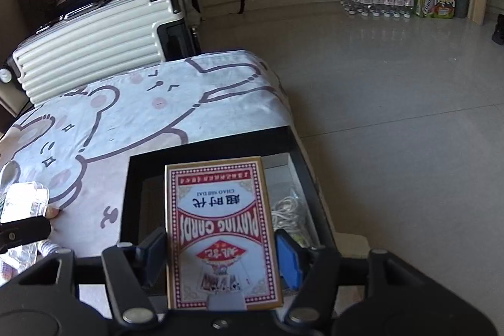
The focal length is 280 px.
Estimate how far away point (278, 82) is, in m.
0.632
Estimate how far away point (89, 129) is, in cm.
52.6
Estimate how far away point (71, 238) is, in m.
0.352
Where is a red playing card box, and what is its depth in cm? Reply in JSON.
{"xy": [222, 231], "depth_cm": 13.2}
